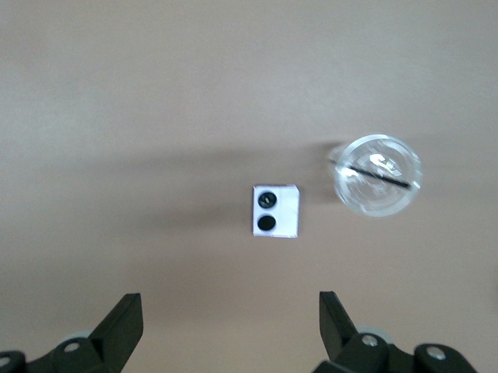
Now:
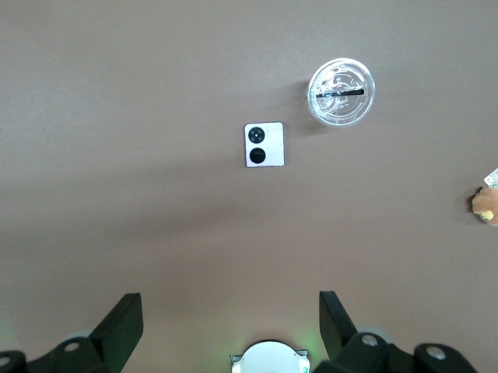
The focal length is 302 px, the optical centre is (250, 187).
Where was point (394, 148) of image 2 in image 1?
[428, 226]
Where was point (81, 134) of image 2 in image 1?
[64, 181]
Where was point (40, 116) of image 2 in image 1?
[18, 157]
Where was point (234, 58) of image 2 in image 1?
[248, 110]
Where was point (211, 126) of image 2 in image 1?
[215, 184]
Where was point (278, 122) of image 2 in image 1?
[294, 186]
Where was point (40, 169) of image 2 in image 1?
[13, 216]
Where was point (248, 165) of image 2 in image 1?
[255, 233]
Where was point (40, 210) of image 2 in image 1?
[10, 261]
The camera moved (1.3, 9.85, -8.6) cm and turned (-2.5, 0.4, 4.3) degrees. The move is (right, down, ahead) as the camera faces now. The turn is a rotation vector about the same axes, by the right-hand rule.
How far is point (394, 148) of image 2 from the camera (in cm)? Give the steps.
Match in image 1: (428, 226)
Lens distortion: small
With the camera's turn undone = (428, 226) rotated by (2.5, -0.4, -4.3) degrees = (426, 199)
Shift in y = 199 - 148 = 51 px
Pixels from centre = 199 - 187 = 12 px
Depth = (focal length * move down - pixels from centre * move ahead) / shift = (302 * 9.85 - 12 * (-8.6)) / 51 = (2974.7 - (-103.2)) / 51 = 3077.9 / 51 = 60.4 cm
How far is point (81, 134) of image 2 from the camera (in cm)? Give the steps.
Match in image 1: (64, 181)
Lens distortion: small
With the camera's turn undone = (64, 181) rotated by (2.5, -0.4, -4.3) degrees = (61, 182)
Shift in y = 182 - 134 = 48 px
Pixels from centre = 182 - 187 = -5 px
Depth = (focal length * move down - pixels from centre * move ahead) / shift = (302 * 9.85 - (-5) * (-8.6)) / 48 = (2974.7 - 43) / 48 = 2931.7 / 48 = 61.1 cm
